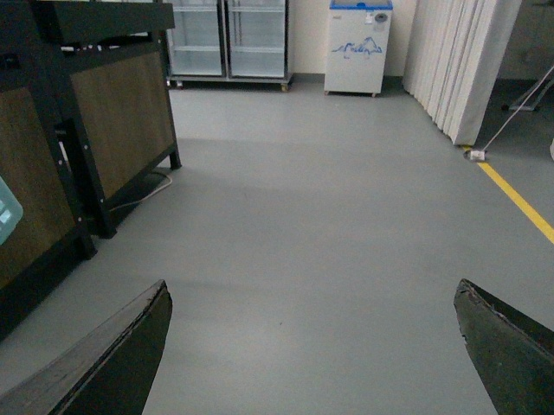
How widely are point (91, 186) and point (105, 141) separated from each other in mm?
175

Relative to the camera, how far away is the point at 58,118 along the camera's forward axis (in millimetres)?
997

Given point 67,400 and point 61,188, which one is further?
point 61,188

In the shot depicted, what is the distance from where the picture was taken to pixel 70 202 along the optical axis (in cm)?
106.7

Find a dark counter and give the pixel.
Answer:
[113,121]

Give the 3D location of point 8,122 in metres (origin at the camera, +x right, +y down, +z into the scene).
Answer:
(-0.677, -0.225, 0.859)

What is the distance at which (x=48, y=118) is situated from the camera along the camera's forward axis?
3.162ft

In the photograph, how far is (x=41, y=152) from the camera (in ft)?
3.120

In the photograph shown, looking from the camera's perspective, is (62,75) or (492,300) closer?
(492,300)

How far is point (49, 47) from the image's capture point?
0.944m

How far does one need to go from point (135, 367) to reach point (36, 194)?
1072mm

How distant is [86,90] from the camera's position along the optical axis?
1094 millimetres

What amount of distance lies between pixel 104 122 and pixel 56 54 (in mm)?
266

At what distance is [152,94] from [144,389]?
1593 mm

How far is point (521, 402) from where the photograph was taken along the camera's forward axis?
0.247ft

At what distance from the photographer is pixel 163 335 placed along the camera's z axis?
3.68 inches

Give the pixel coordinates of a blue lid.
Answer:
(360, 5)

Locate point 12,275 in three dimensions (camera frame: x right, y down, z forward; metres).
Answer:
(-0.682, 0.164, 0.879)

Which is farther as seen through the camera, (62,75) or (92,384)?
(62,75)
